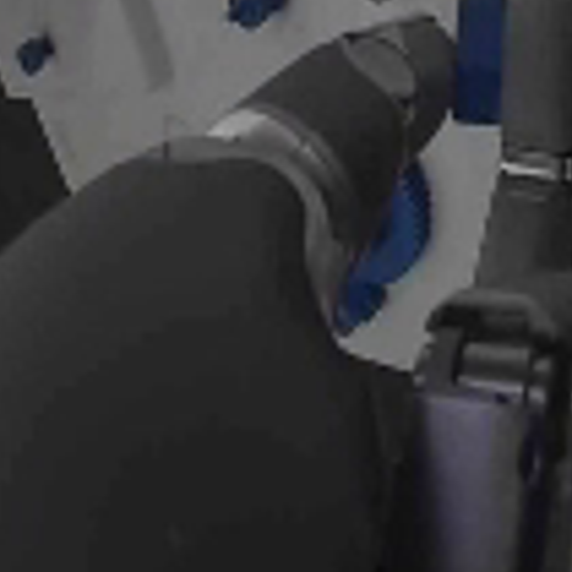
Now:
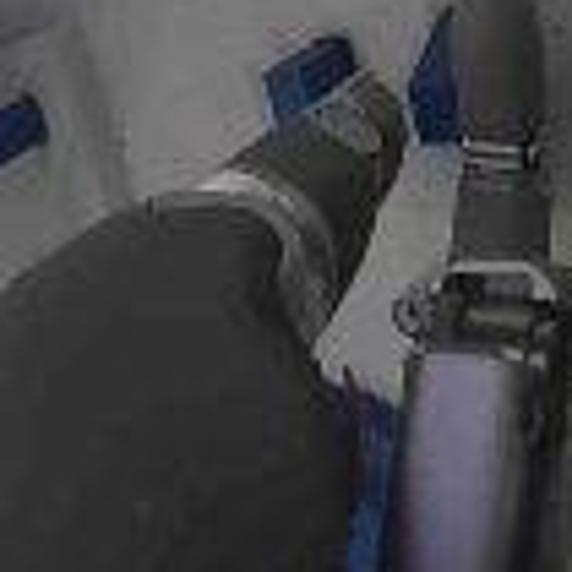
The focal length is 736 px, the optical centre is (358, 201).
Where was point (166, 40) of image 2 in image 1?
out of view
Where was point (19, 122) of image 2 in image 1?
out of view
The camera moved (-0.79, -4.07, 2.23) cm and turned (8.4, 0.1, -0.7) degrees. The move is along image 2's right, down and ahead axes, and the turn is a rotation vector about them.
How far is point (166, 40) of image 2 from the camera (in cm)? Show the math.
In image 1: out of view, so can't triangulate
Depth ≈ 22.2 cm
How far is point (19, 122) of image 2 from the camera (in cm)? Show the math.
In image 1: out of view, so can't triangulate
Depth ≈ 25.6 cm
